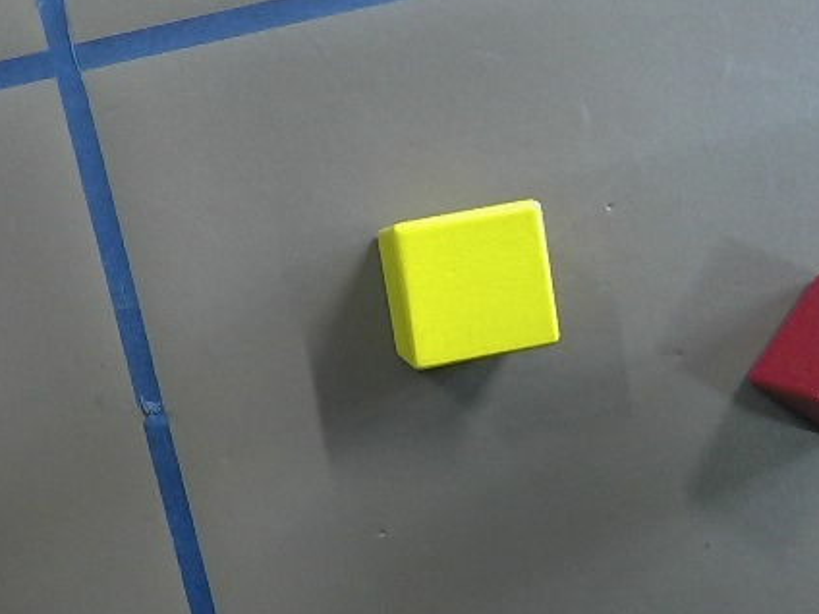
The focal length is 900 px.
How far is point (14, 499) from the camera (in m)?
0.348
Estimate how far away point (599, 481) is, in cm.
35.6
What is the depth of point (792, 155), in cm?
34.3
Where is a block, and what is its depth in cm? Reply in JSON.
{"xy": [470, 292], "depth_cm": 29.6}
